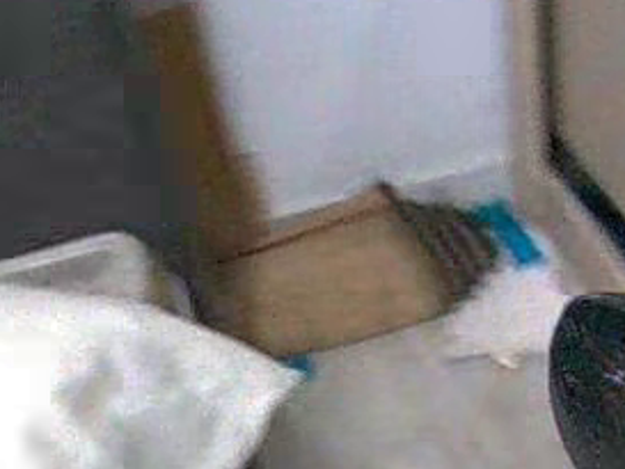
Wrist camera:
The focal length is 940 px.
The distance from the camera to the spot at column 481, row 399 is 114.1 cm.
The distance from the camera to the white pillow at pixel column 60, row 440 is 46.5 cm.
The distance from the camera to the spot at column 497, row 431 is 109.5 cm.
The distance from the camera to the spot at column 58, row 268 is 81.5 cm.
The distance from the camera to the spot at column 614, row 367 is 9.4 cm.
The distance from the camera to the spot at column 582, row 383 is 10.1 cm.
